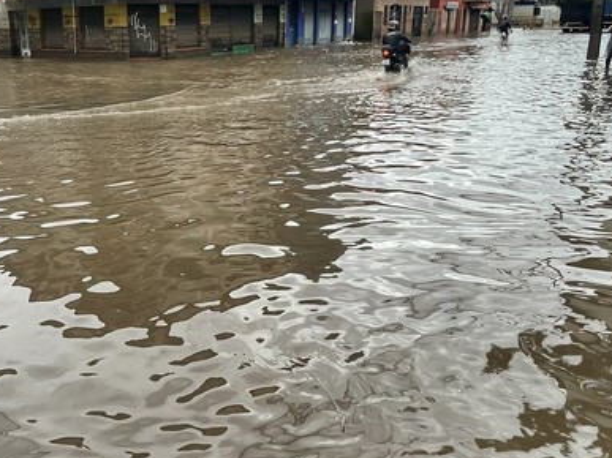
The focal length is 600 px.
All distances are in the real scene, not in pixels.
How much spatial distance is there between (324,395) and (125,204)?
3.69 meters

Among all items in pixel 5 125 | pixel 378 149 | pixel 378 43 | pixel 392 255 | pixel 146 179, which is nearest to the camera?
pixel 392 255

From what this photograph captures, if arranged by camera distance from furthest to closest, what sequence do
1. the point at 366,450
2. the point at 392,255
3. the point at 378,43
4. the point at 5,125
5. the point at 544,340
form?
the point at 378,43, the point at 5,125, the point at 392,255, the point at 544,340, the point at 366,450

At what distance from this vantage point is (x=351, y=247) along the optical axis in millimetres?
5253

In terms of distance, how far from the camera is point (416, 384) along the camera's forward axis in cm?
345

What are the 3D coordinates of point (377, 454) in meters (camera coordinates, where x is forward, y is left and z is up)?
(2.94, -0.29, -0.99)

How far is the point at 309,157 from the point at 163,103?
6.57 metres

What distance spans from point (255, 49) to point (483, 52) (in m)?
11.5

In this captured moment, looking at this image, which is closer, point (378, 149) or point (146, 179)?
point (146, 179)

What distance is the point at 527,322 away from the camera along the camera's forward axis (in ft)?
13.7

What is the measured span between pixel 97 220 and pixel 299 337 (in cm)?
284

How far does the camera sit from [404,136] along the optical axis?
993 cm

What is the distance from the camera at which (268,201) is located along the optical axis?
6.44m

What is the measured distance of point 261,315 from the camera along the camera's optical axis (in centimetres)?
403

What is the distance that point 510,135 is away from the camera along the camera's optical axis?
10224mm

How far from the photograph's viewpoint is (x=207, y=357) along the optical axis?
11.6 ft

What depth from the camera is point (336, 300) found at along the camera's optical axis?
428 cm

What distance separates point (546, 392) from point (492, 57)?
26.7 meters

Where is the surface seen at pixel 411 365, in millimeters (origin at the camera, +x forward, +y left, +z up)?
(3618, -551, -734)

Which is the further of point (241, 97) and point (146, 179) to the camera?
point (241, 97)

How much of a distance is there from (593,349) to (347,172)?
4.17 m

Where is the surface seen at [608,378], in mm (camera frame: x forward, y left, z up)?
(3654, -1557, -757)
